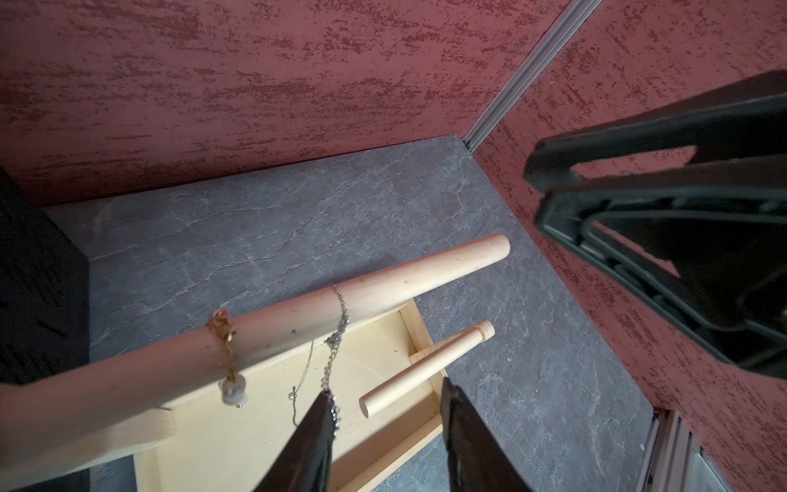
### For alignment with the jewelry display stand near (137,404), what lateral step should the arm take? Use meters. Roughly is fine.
To be in line with the jewelry display stand near (137,404), the fingertips should slide 0.07 metres to the left.

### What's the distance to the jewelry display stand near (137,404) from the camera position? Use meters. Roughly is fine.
The jewelry display stand near (137,404) has a depth from the camera of 0.08 metres.

